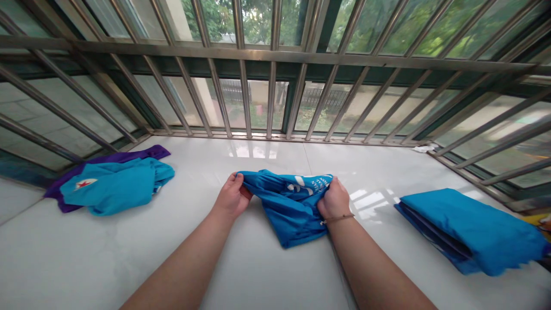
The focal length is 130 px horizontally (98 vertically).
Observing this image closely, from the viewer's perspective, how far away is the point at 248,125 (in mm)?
626

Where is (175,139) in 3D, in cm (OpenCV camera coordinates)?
(-48.6, -7.5, 67.5)

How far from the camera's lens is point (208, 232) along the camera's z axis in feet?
0.925

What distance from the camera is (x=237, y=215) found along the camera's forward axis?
0.329 m

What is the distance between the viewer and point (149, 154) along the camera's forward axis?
534 mm

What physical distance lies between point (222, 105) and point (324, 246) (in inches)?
27.35

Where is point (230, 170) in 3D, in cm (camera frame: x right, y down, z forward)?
(-18.6, 12.0, 60.1)

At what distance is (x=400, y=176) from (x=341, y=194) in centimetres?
73.9

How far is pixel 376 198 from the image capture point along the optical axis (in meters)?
1.002

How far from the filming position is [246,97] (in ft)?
1.672

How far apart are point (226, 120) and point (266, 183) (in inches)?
17.02

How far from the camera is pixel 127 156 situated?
1.613ft

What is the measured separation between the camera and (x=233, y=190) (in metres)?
0.339

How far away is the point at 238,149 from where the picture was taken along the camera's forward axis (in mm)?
793

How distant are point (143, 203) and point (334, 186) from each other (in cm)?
54.2

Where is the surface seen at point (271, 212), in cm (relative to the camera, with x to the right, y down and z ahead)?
(-0.1, 21.3, 35.0)
